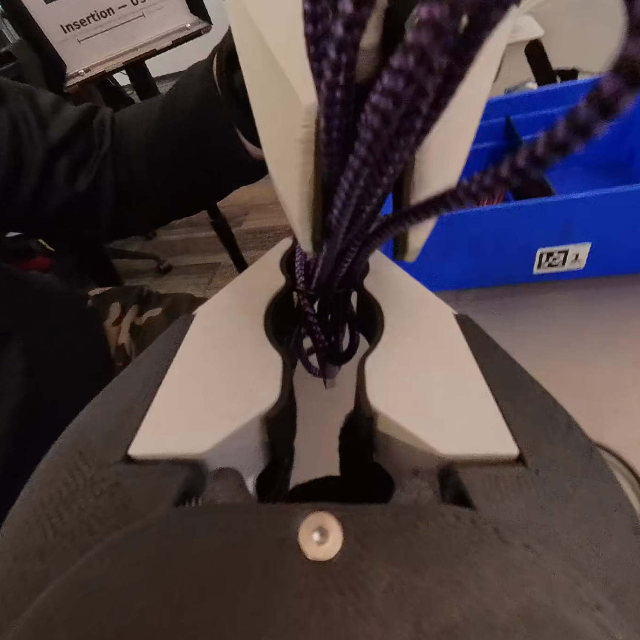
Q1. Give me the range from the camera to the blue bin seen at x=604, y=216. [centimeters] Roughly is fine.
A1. 27 cm.

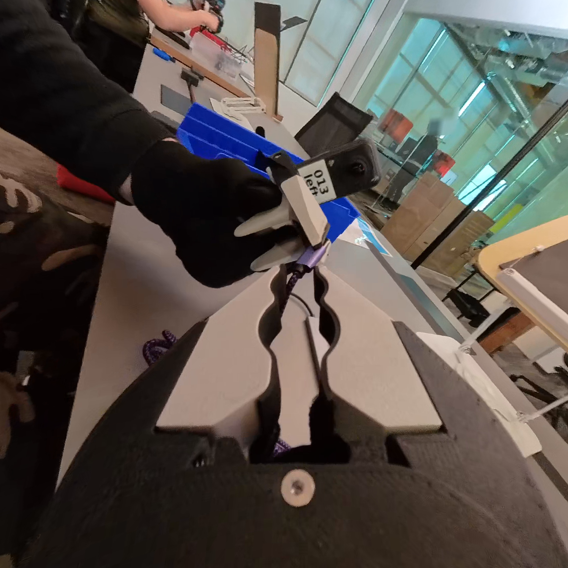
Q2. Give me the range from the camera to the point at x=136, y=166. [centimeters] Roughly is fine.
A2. 26 cm.

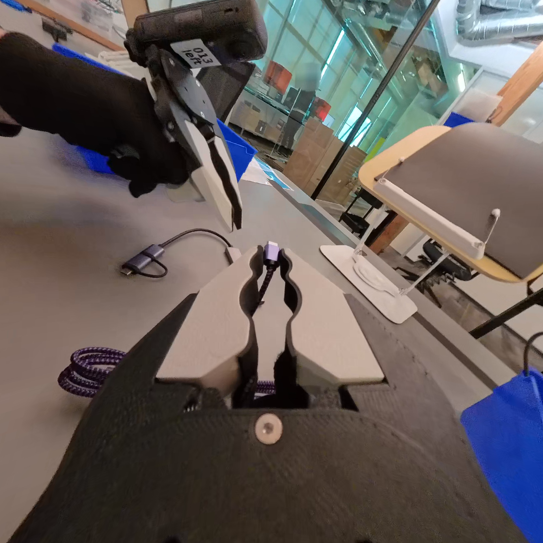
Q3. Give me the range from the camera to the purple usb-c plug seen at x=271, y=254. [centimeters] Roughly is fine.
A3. 14 cm.

